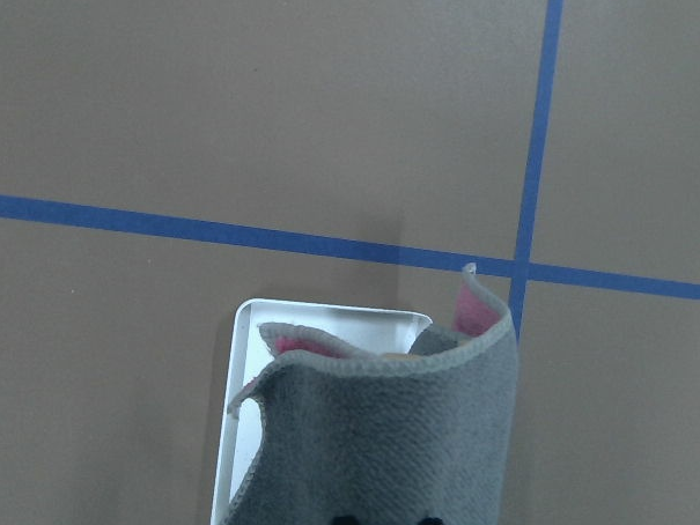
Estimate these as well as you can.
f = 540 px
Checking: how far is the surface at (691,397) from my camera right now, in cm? 35.7 centimetres
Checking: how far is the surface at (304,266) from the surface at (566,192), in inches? 6.4 inches
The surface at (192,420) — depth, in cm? 26.5 centimetres
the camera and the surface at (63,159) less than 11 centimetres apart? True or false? false
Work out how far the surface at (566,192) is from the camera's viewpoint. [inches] 12.6 inches
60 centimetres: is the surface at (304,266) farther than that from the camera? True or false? false
